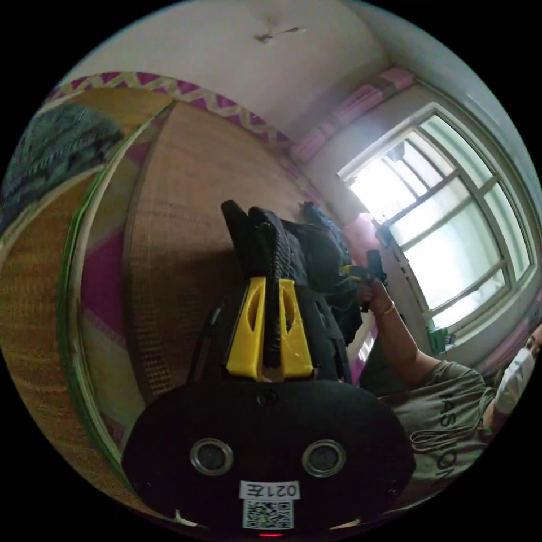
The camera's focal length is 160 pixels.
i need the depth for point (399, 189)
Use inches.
about 45.7in
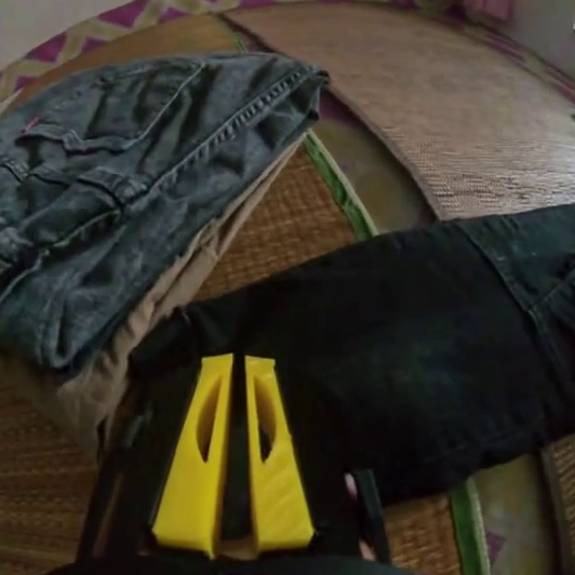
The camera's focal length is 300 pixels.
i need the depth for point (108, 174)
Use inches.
about 6.5in
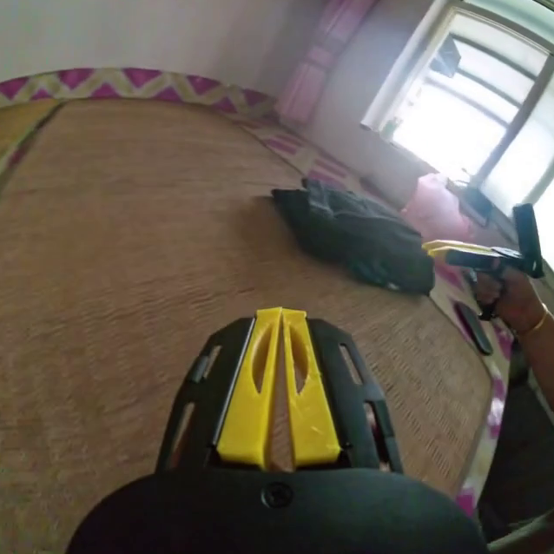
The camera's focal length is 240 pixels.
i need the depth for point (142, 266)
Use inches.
about 12.5in
